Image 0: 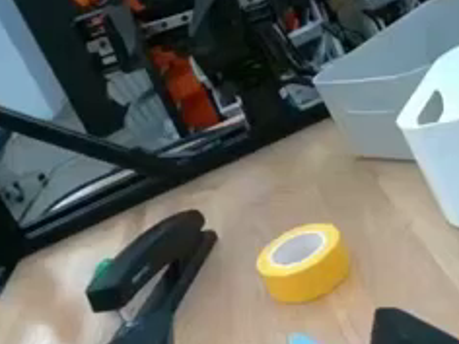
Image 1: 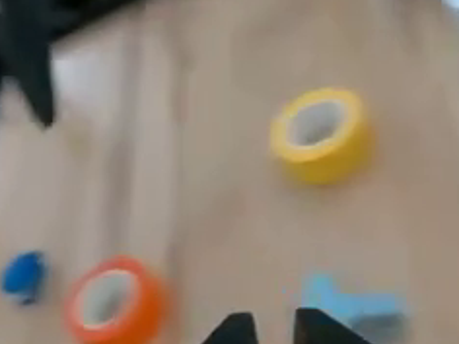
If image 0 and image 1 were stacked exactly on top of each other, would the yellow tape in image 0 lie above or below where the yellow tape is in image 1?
below
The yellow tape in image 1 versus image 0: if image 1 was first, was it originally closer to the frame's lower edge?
no
